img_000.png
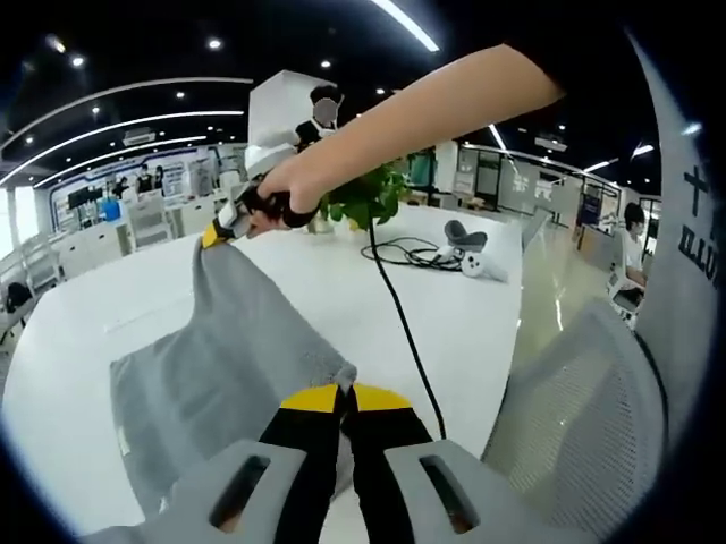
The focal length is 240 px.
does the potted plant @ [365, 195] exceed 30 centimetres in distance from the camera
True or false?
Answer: True.
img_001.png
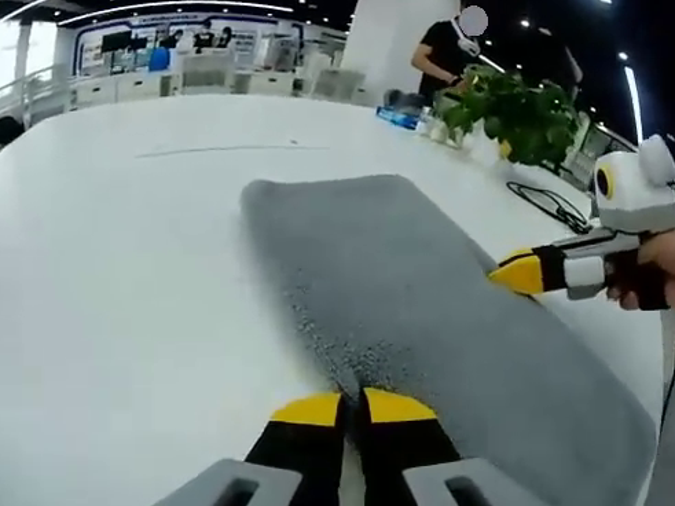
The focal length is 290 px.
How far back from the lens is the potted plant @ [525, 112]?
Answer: 51.8 centimetres.
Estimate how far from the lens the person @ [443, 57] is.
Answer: 131.0 centimetres.
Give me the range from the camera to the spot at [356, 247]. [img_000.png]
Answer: 75.5 centimetres.
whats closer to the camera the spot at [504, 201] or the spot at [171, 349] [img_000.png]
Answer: The spot at [171, 349].
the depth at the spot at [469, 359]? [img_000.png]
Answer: 31.9 centimetres.
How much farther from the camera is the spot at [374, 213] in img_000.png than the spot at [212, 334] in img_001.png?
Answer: 55.4 centimetres.
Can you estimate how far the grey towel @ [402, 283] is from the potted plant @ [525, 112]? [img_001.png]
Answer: 62.4 centimetres.
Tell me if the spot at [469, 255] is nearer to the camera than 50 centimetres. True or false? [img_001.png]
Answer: True.
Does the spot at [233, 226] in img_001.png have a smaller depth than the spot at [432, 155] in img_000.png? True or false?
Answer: True.
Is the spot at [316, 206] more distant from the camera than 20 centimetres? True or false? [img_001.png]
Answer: True.
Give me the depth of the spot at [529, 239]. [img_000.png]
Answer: 96.3 centimetres.
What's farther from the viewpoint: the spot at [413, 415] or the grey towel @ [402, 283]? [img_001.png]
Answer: The grey towel @ [402, 283].
